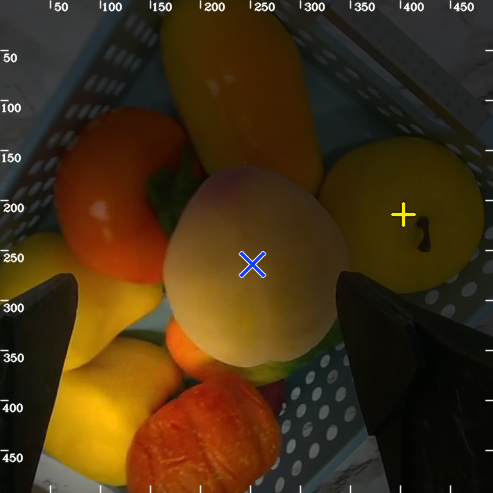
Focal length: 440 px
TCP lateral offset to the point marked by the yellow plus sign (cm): right 8.7
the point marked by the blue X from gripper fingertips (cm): 1.8
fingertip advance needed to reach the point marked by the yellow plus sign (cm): 4.7
